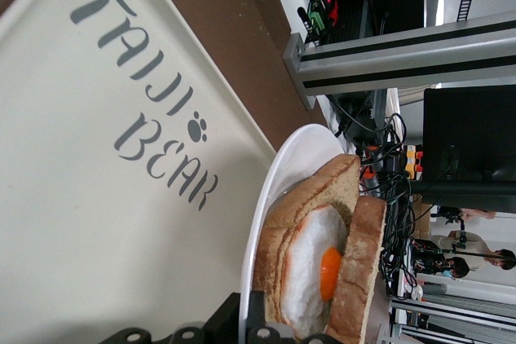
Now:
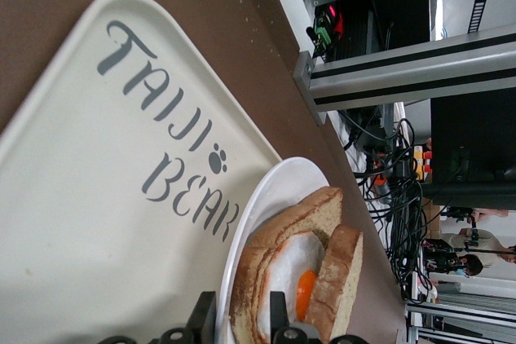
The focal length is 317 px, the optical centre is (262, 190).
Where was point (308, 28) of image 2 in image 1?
[300, 9]
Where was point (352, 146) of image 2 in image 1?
[342, 135]
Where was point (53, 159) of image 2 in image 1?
[18, 101]
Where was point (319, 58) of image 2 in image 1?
[311, 43]
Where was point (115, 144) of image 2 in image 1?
[87, 96]
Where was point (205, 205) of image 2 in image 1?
[181, 171]
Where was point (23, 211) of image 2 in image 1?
out of view
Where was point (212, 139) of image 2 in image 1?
[192, 107]
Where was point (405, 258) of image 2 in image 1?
[392, 255]
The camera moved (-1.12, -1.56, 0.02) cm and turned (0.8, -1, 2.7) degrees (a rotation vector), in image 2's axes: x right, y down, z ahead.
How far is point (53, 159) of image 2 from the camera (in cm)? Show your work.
Match in image 1: (18, 101)
Lens distortion: small
Corrected for the turn = (18, 101) rotated by (-0.8, 1, -2.7) degrees = (24, 118)
Parallax in y = 118 - 159 = -41 px
Pixels from centre = 118 - 190 = -72 px
Depth = (focal length * move down - pixels from centre * move ahead) / parallax = (317 * (-1.56) - (-72) * 0.02) / (-41) = (-494.52 - (-1.44)) / (-41) = -493.08 / (-41) = 12.0 cm
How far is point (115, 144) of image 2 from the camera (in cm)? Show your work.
Match in image 1: (87, 96)
Lens distortion: small
Corrected for the turn = (87, 96) rotated by (-0.8, 1, -2.7) degrees = (91, 110)
Parallax in y = 110 - 144 = -34 px
Pixels from centre = 110 - 190 = -80 px
Depth = (focal length * move down - pixels from centre * move ahead) / parallax = (317 * (-1.56) - (-80) * 0.02) / (-34) = (-494.52 - (-1.6)) / (-34) = -492.92 / (-34) = 14.5 cm
